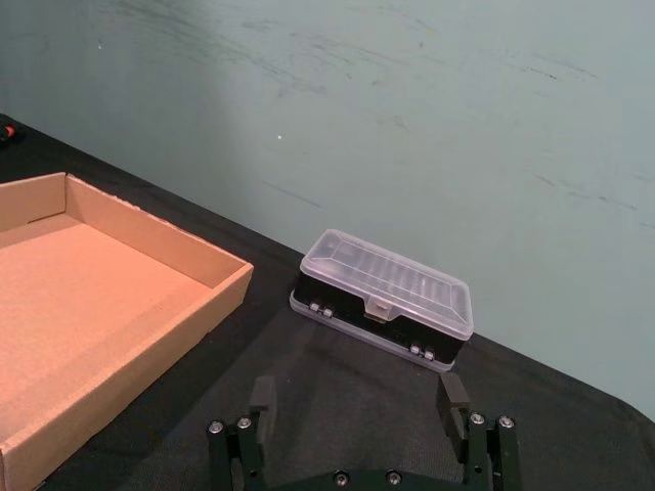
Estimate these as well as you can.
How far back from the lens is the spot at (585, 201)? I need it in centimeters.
Somewhere near 57.6 cm.
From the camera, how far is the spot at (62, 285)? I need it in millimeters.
It's about 293 mm away.
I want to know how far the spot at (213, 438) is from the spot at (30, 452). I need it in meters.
roughly 0.095 m
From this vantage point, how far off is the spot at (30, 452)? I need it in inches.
Roughly 6.5 in from the viewpoint.
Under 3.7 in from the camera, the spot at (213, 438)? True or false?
False
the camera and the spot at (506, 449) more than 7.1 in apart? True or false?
False
